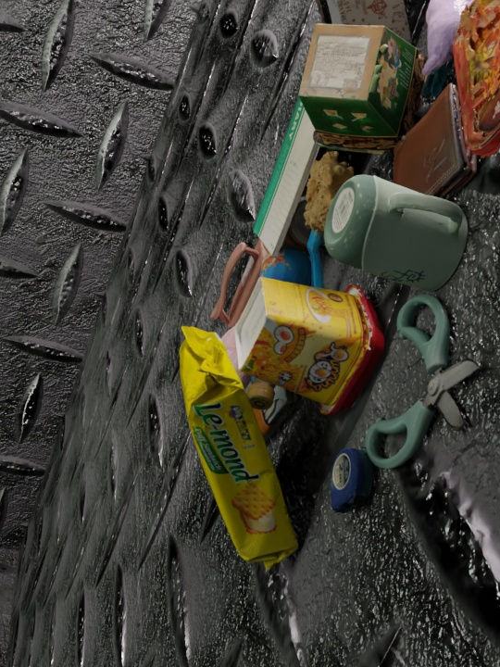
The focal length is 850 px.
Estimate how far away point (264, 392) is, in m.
0.984
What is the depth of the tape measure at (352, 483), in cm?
79.6
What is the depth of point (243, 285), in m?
1.186
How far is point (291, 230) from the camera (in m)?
1.064
